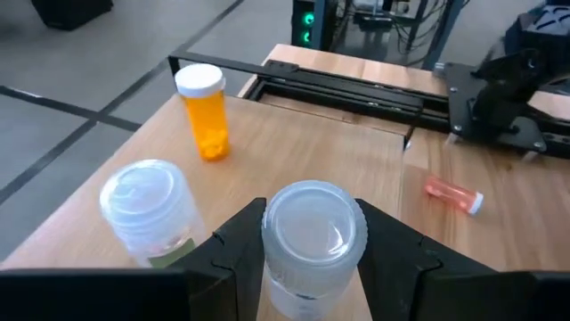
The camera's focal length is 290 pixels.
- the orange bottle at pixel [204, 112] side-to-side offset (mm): left by 60
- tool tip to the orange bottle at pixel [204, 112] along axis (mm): 78
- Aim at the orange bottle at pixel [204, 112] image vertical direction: up
